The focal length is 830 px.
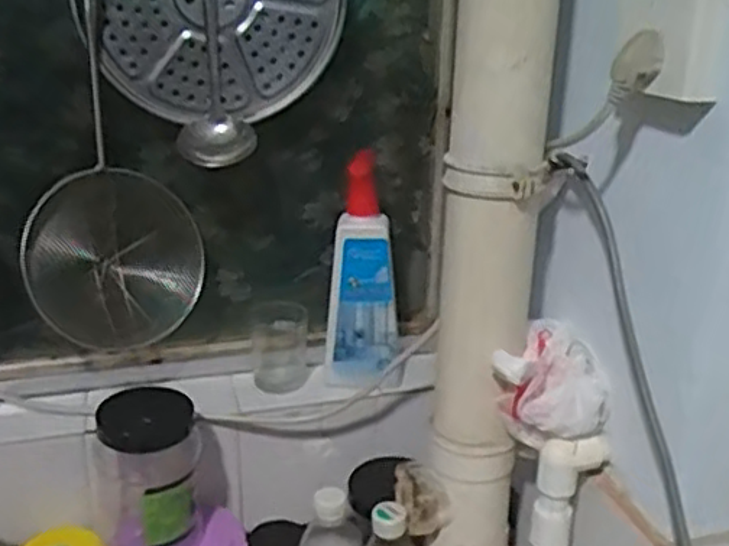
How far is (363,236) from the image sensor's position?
82.6 cm

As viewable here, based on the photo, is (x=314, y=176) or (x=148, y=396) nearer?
(x=148, y=396)

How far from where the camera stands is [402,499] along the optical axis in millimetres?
783

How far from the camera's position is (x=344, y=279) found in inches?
32.92

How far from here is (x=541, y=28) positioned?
0.619 metres

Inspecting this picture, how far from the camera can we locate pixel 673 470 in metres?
0.620

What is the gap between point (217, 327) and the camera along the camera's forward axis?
2.928 feet

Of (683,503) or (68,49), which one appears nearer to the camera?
(683,503)

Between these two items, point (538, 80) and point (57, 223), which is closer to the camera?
point (538, 80)

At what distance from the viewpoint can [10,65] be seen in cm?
71.0

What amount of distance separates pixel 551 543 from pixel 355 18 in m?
0.524

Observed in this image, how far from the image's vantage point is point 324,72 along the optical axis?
2.680 ft

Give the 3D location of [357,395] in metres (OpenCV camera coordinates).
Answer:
(-0.007, 0.126, 0.858)

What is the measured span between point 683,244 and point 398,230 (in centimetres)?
39.5

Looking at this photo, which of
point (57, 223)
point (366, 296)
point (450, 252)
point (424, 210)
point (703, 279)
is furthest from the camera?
point (424, 210)

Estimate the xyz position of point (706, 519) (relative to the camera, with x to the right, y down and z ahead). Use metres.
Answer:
(0.260, 0.188, 0.635)

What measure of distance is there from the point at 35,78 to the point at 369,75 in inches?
12.55

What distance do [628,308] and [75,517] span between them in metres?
0.570

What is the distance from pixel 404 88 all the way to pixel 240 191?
200mm

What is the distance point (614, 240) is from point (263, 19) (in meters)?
0.379

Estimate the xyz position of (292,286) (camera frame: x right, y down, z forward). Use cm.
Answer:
(-7.9, 1.5, 91.5)

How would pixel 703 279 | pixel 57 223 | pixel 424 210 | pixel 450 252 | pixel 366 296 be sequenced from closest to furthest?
1. pixel 703 279
2. pixel 450 252
3. pixel 57 223
4. pixel 366 296
5. pixel 424 210

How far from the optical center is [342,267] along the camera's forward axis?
0.832 m
